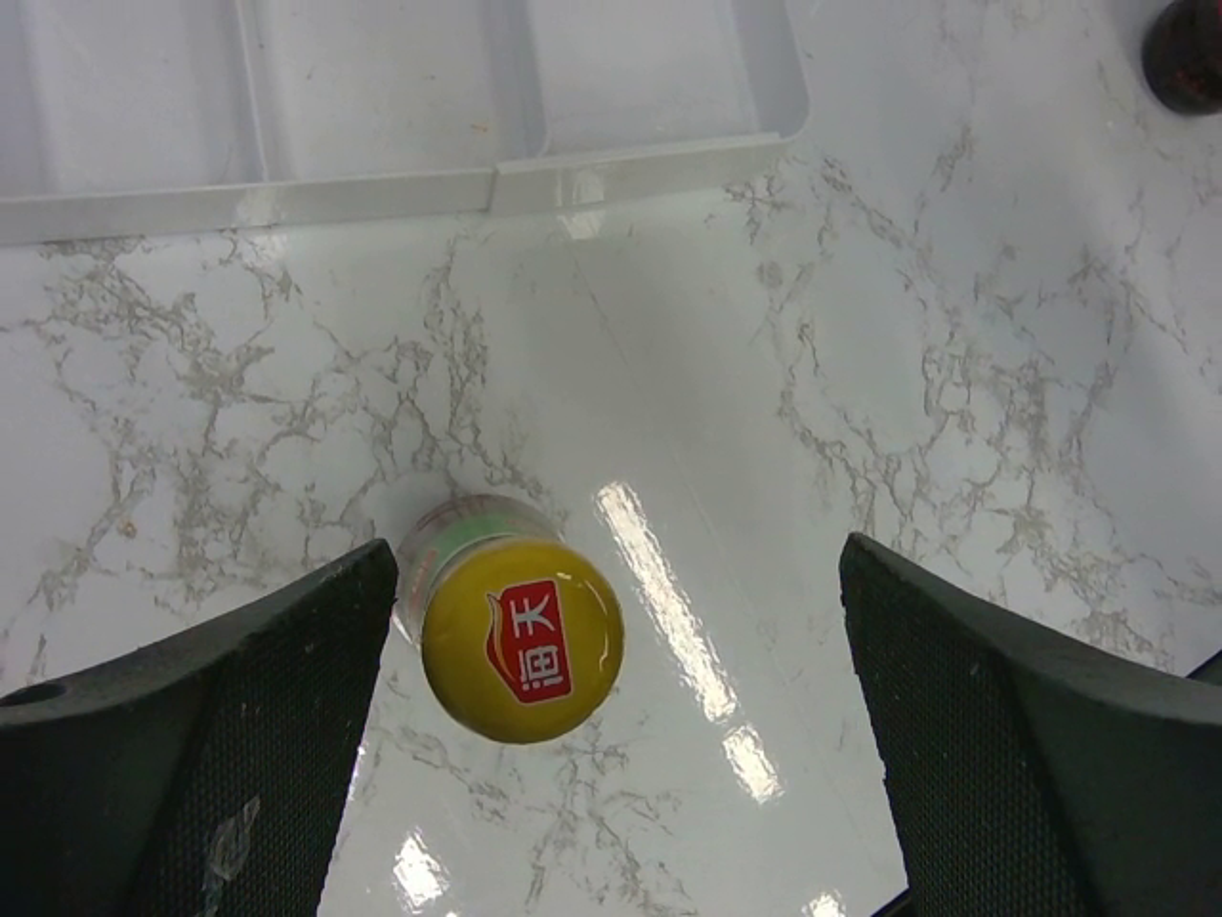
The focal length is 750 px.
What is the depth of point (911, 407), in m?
0.36
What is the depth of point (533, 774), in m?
0.30
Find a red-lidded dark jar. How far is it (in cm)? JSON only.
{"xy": [1180, 52], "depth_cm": 38.5}
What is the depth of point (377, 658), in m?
0.14
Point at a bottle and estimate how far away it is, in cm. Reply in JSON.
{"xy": [516, 625], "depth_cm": 11.8}
